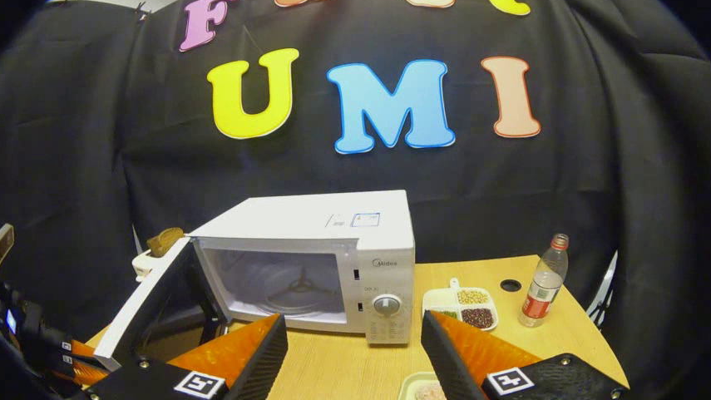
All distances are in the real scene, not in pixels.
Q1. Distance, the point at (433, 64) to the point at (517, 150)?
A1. Roughly 37.9 cm in a straight line.

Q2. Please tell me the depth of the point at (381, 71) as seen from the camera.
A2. It's 66.7 cm away.

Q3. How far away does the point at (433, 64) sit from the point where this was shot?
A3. 64.9 cm or so.

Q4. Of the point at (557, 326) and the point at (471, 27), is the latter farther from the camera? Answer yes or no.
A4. yes

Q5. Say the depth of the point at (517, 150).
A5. The camera is 68.1 cm from the point at (517, 150).

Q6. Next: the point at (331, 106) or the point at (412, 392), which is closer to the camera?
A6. The point at (412, 392) is nearer the lens.

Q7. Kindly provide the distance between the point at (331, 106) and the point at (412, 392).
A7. roughly 76.8 cm

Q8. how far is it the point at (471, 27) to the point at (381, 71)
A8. roughly 35.9 cm

